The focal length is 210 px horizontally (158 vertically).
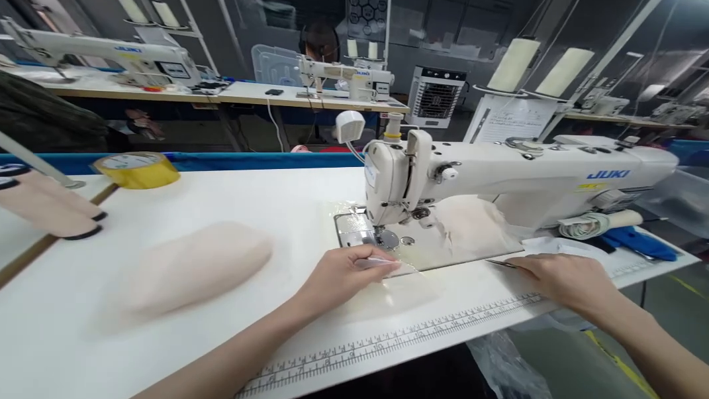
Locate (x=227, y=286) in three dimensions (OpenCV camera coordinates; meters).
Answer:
(-0.151, 0.142, 0.279)

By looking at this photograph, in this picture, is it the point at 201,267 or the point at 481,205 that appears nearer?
the point at 201,267

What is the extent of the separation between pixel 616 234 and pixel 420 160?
1.720 feet

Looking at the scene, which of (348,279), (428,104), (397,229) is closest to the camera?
(348,279)

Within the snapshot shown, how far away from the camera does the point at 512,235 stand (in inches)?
14.08

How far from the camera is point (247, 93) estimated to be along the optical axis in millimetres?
1303

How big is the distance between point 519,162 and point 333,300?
0.951ft

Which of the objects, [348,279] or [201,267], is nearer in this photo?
[348,279]

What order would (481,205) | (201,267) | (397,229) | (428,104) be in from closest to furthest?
(201,267) → (397,229) → (481,205) → (428,104)

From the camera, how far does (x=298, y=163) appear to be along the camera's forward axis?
0.682 metres

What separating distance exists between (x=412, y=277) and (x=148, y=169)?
1.812ft

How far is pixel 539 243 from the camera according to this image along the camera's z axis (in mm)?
342

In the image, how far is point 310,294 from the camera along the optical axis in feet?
0.688

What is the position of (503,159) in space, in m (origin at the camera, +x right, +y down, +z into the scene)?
(0.172, -0.062, 0.223)

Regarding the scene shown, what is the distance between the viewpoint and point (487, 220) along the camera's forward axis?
1.250 feet

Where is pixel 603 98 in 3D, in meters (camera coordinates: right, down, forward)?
(2.323, -1.255, 1.701)

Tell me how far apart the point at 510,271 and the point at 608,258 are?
0.733 ft

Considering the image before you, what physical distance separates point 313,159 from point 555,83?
0.654 meters

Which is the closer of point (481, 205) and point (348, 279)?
point (348, 279)

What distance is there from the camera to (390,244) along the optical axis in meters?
0.353

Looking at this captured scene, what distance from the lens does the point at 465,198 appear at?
18.04 inches

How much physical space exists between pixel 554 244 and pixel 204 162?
0.879 metres

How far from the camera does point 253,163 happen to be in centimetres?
68.0
